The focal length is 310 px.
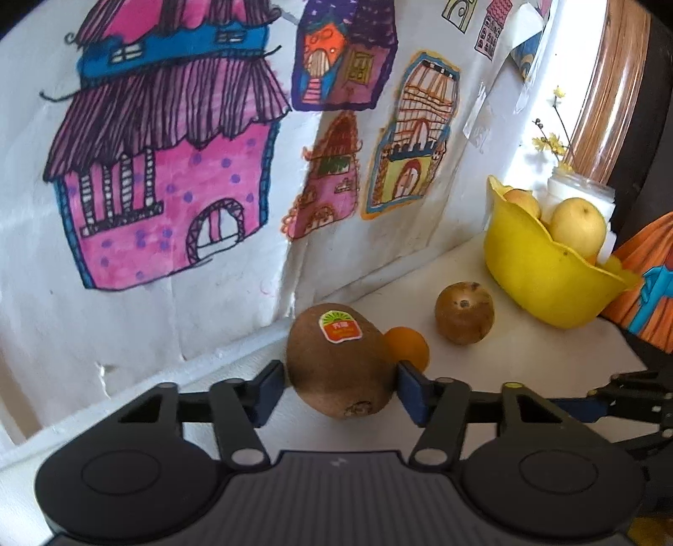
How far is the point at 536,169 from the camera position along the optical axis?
31.8 cm

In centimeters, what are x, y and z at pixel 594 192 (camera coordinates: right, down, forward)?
(24.5, -9.4, 21.2)

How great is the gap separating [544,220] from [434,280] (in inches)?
4.97

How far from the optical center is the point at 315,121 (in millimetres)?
103

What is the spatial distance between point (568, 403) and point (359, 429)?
0.144 metres

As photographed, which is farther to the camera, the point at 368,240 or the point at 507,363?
the point at 507,363

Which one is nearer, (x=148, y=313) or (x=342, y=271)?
(x=148, y=313)

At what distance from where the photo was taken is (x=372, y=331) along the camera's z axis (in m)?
0.144

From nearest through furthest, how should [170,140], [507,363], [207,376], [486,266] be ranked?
1. [170,140]
2. [207,376]
3. [507,363]
4. [486,266]

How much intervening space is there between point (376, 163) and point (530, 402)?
12.8 centimetres

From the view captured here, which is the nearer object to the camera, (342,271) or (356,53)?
(356,53)

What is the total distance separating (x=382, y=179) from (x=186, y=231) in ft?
0.348

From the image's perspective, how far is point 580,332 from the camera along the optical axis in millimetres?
299

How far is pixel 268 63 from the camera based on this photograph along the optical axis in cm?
7.7

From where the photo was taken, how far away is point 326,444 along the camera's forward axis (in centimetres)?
14.4

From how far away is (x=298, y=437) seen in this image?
0.143 metres

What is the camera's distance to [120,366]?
9.2 cm

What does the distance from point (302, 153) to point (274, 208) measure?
0.024 metres

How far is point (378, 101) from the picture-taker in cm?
12.3

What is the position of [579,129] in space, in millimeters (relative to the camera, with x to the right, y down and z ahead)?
(330, -222, 289)

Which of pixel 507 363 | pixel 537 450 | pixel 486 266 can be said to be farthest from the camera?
pixel 486 266

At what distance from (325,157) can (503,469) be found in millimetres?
121

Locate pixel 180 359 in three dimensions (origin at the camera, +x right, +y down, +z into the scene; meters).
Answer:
(-0.065, 0.028, 0.115)
